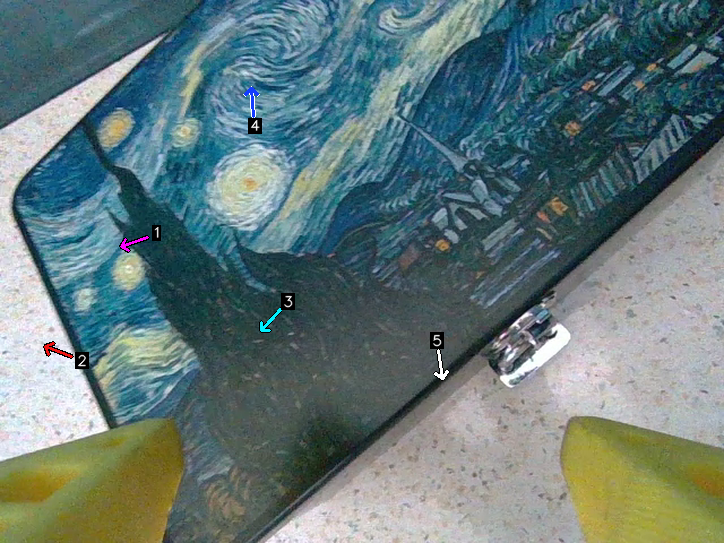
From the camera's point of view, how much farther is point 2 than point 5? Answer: 15.9 cm
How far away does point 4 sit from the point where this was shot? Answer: 15.7 cm
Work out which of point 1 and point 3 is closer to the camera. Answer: point 3
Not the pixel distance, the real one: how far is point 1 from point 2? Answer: 17.0 cm
